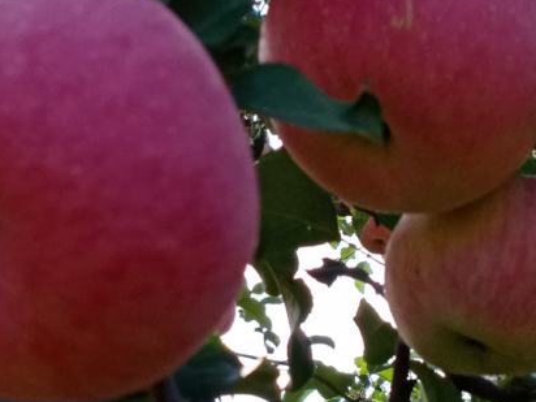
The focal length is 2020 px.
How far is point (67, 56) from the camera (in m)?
0.404
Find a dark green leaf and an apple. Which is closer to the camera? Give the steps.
Dark green leaf: at (305, 103), depth ≈ 45.8 cm
Apple: at (35, 191), depth ≈ 40.1 cm
Comparison: 40.1 < 45.8
Closer: apple
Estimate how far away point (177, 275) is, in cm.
40.6
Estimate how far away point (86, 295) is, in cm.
40.3
